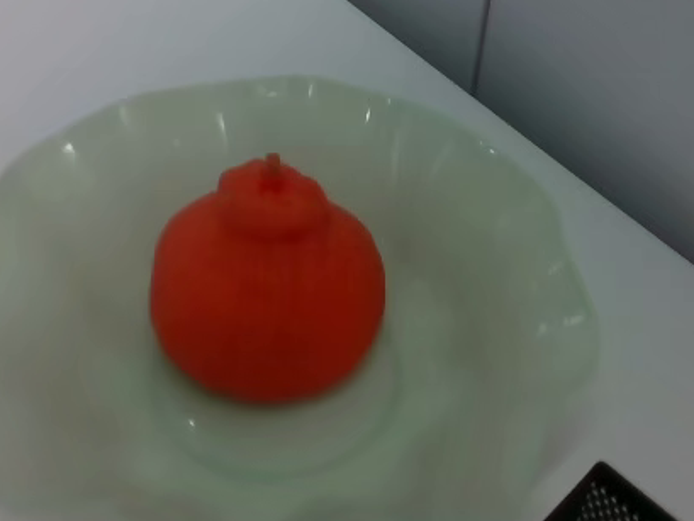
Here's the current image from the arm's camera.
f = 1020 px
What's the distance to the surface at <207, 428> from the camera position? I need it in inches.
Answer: From the viewpoint of this photo, the surface at <207, 428> is 14.5 in away.
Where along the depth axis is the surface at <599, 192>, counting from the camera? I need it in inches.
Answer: In camera coordinates, the surface at <599, 192> has a depth of 19.7 in.
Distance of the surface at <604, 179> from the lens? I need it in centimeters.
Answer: The depth of the surface at <604, 179> is 49.5 cm.
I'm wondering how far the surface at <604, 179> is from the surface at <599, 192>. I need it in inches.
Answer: The 3D distance between the surface at <599, 192> and the surface at <604, 179> comes to 0.3 in.
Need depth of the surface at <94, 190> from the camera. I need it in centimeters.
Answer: From where the picture was taken, the surface at <94, 190> is about 39.1 cm away.
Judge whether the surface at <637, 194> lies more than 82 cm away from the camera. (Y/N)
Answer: N
